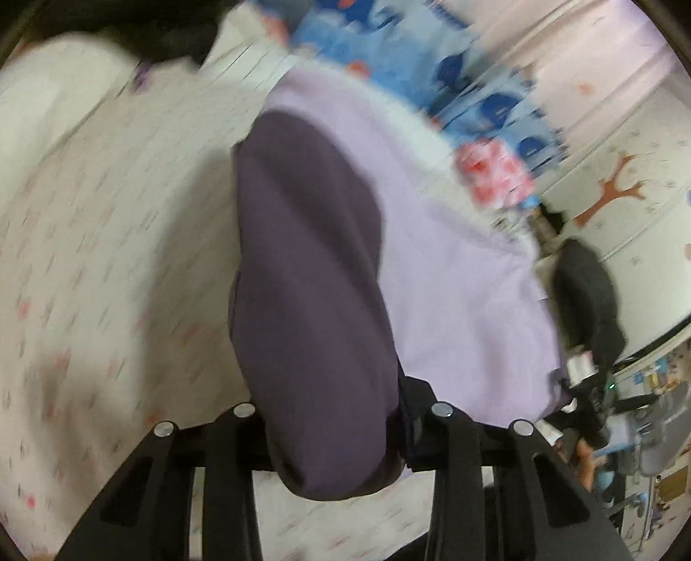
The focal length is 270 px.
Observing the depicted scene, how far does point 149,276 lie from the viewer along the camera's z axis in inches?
7.77

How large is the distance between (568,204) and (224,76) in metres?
1.93

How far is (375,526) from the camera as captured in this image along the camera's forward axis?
194 mm

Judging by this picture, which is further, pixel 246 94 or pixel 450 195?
pixel 450 195

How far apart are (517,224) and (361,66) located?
2.810 feet

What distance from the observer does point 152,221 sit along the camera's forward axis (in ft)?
0.73

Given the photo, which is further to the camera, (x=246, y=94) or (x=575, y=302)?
(x=575, y=302)

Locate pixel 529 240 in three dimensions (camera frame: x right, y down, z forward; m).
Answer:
(0.750, -0.174, 0.935)

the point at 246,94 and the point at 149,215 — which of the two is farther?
the point at 246,94

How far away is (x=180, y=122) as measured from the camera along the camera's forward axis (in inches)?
12.32

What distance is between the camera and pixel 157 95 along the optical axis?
1.010ft

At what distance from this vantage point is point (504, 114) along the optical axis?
2.773 ft

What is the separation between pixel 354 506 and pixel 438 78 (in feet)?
4.23

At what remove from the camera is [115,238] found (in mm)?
190

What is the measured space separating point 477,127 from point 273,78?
81.3 centimetres

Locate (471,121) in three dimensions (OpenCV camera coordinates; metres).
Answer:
(0.505, -0.643, 0.885)

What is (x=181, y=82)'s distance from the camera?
1.179ft
